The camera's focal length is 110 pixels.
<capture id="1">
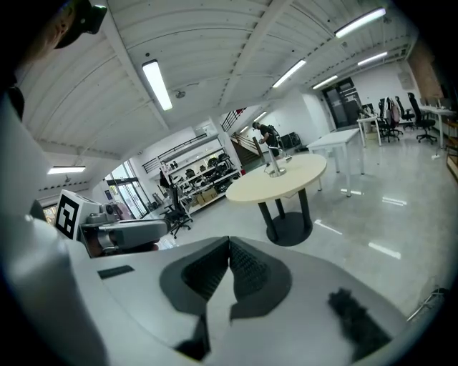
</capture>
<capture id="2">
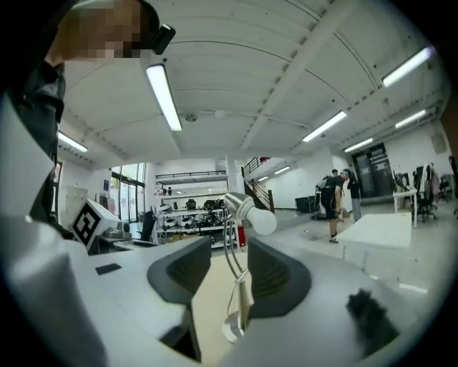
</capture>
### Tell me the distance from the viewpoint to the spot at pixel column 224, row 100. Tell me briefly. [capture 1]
2.85 m or so.

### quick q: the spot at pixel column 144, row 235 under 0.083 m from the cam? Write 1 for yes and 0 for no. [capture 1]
0

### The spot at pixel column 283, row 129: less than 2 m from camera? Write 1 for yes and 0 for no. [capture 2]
0

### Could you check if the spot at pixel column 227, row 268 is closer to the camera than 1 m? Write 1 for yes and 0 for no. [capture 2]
1

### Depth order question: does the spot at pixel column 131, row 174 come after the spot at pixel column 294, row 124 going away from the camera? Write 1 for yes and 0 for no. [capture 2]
1

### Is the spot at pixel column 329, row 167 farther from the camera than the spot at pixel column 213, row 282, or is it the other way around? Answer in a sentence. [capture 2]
That would be the spot at pixel column 329, row 167.

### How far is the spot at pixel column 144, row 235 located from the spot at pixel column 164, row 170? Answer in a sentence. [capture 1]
I'd say 3.12 m.

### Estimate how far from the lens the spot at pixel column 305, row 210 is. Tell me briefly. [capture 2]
Estimated at 3.97 m.

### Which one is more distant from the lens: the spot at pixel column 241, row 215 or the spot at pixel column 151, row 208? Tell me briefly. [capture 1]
Looks like the spot at pixel column 151, row 208.

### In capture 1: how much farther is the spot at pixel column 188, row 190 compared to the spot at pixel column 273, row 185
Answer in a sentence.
The gap is 2.24 m.

